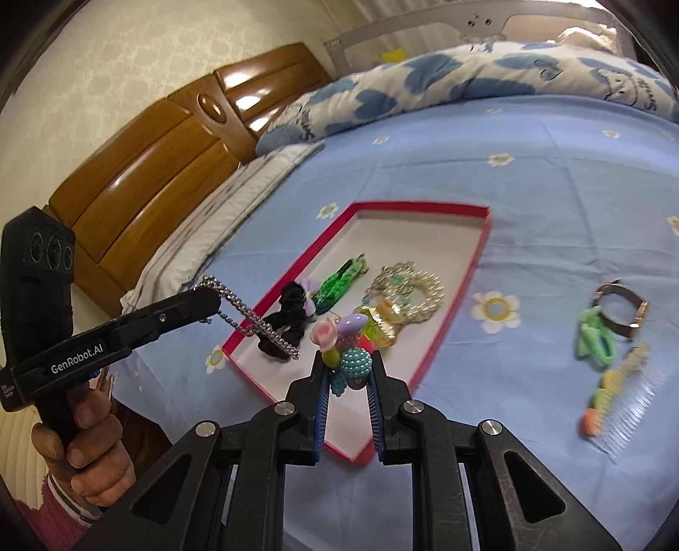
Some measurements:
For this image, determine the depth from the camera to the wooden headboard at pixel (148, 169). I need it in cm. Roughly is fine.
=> About 69 centimetres.
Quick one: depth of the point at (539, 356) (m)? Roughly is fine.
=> That's 0.16 metres.
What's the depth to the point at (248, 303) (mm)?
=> Approximately 368 millimetres.
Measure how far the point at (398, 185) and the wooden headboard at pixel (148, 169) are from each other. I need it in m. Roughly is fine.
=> Roughly 0.92 metres.
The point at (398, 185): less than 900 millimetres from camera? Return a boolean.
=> True
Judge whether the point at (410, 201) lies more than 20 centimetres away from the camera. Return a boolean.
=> True
